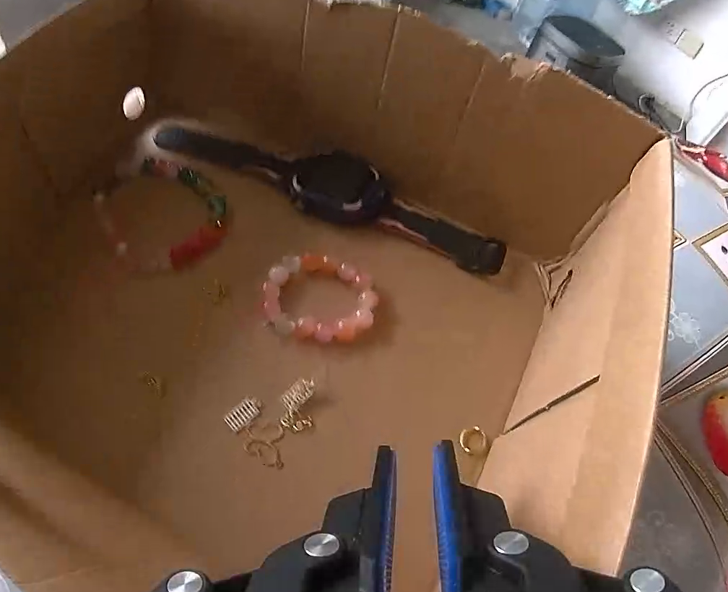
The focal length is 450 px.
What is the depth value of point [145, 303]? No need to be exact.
about 0.20 m
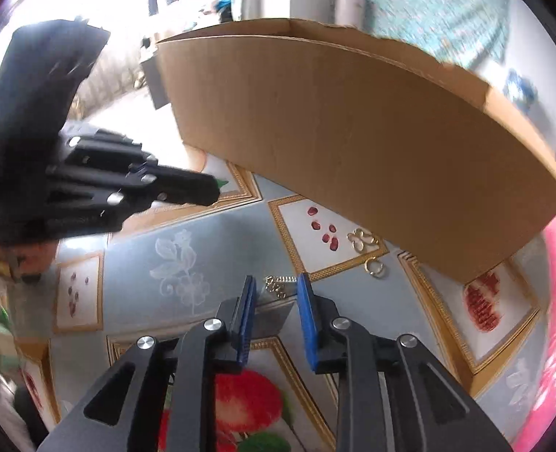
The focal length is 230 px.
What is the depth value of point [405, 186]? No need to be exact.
about 0.11 m
